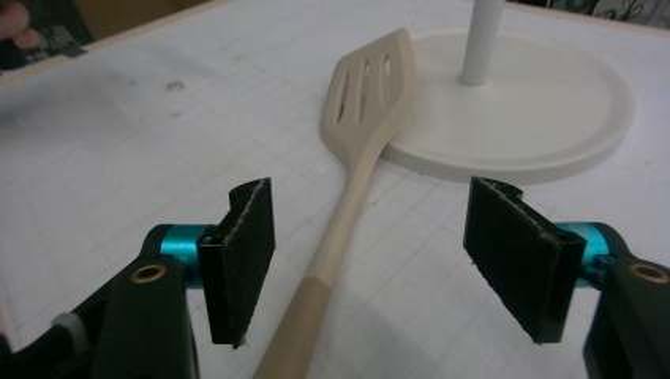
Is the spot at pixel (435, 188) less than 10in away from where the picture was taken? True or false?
true
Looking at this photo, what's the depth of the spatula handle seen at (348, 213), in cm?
19.5
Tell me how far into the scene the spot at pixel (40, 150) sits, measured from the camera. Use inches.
11.1
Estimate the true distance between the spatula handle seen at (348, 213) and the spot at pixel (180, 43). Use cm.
34.7
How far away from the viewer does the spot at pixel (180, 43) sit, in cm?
41.2
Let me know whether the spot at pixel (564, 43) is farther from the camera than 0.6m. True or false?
false
